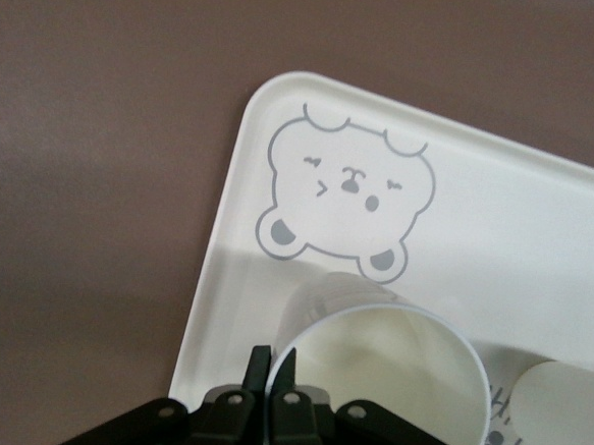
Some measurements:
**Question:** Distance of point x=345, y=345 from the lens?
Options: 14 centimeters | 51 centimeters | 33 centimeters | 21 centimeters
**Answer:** 21 centimeters

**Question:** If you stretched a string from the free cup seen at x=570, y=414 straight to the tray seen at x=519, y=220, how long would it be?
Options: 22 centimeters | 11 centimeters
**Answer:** 11 centimeters

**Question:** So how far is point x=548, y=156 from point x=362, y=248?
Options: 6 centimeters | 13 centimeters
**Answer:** 13 centimeters

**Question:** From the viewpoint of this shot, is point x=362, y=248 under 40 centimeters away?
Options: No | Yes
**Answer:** Yes

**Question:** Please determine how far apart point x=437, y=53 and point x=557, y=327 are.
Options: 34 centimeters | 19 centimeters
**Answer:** 19 centimeters

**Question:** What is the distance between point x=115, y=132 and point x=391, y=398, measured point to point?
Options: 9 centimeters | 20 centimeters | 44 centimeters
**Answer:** 20 centimeters

